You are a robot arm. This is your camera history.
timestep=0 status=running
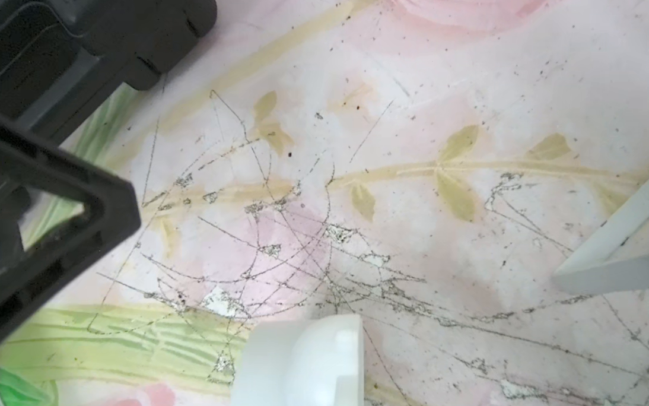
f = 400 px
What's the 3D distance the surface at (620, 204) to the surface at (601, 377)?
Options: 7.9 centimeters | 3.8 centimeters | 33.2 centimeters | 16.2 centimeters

7.9 centimeters

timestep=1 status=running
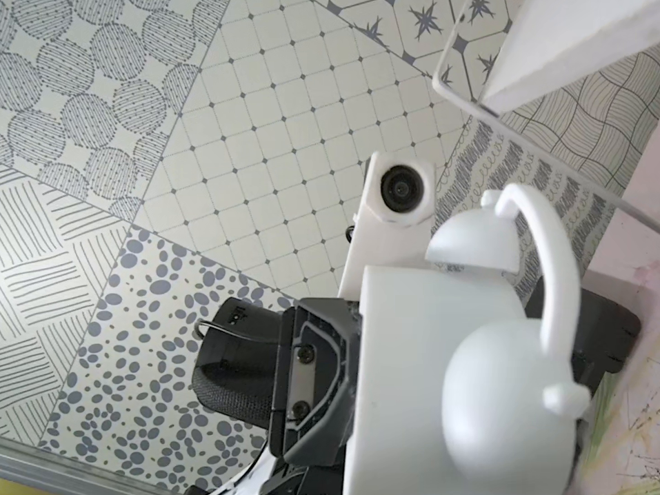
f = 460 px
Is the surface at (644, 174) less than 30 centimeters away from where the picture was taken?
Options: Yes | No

No

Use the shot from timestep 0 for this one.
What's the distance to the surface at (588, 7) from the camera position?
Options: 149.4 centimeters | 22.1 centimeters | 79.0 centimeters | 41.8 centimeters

22.1 centimeters

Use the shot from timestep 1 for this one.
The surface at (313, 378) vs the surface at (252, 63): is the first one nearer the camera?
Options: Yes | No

Yes

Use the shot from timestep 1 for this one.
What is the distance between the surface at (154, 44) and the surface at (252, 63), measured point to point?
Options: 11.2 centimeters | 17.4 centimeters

11.2 centimeters

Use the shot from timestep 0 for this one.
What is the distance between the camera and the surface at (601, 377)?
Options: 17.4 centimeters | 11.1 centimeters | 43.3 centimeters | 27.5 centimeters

17.4 centimeters

